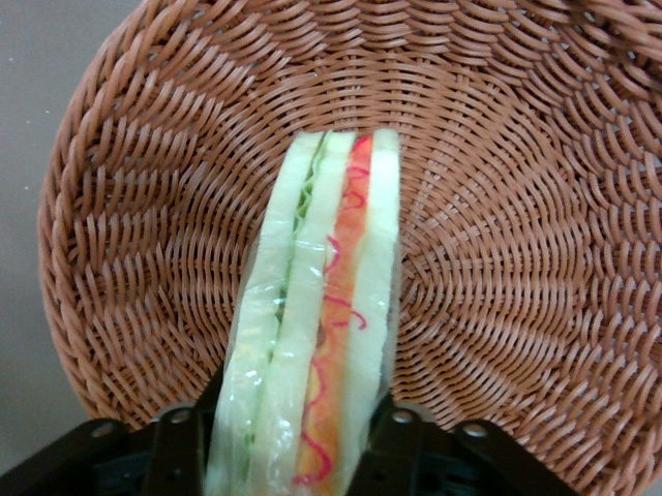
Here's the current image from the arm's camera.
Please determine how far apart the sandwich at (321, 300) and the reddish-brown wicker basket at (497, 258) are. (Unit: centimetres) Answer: 11.7 centimeters
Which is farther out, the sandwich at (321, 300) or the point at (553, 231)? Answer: The point at (553, 231)
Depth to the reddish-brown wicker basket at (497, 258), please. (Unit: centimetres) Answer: 20.5 centimeters
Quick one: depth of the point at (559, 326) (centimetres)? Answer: 20.7 centimeters
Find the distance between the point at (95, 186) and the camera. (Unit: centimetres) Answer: 17.4 centimeters
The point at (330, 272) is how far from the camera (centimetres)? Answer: 13.2 centimeters
